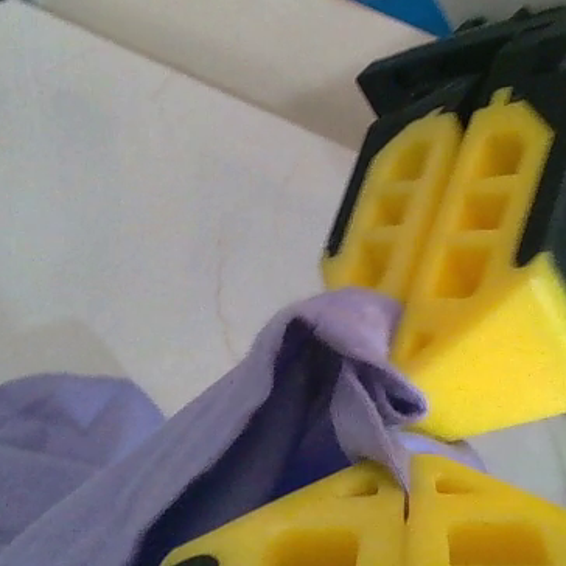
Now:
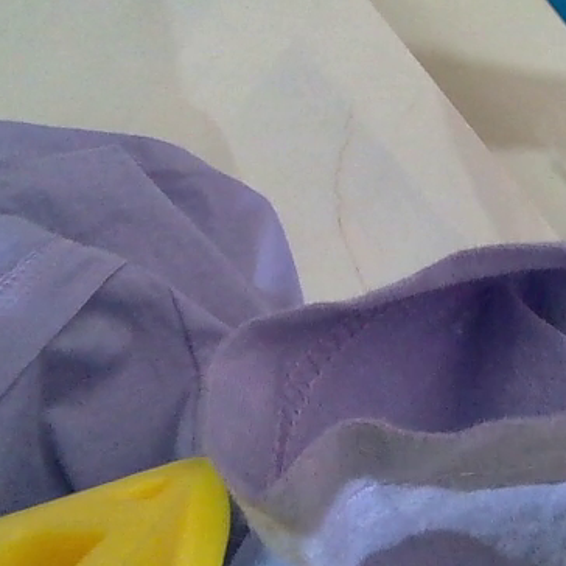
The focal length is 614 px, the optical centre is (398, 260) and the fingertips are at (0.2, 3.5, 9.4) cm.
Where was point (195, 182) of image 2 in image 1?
[57, 401]
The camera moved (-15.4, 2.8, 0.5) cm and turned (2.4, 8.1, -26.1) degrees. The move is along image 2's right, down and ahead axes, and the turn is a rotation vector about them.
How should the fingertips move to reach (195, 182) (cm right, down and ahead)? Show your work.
Match in image 1: (57, 401)
Lens distortion: small
Without the rotation = (57, 401) rotated by (-2.4, -8.1, 26.1) degrees = (-105, 239)
Parallax in x = -105 - 195 = -300 px
Pixels from centre = -105 - 398 = -503 px
Depth = (focal length * move right - pixels from centre * move ahead) / parallax = (614 * (-15.4) - (-503) * 0.5) / (-300) = (-9455.6 - (-251.5)) / (-300) = -9204.1 / (-300) = 30.7 cm
Right of the camera = (x - centre x) * depth / focal length = (195 - 398) * 30.7 / 614 = -10.1 cm
Down from the camera = (y - centre y) * depth / focal length = (182 - 260) * 30.7 / 614 = -3.9 cm
Offset = (right, down, depth) - fingertips = (-10.1, -3.9, 30.7) - (0.2, 3.5, 9.4) = (-10.3, -7.4, 21.3) cm
Is that point where the fingertips would close? no
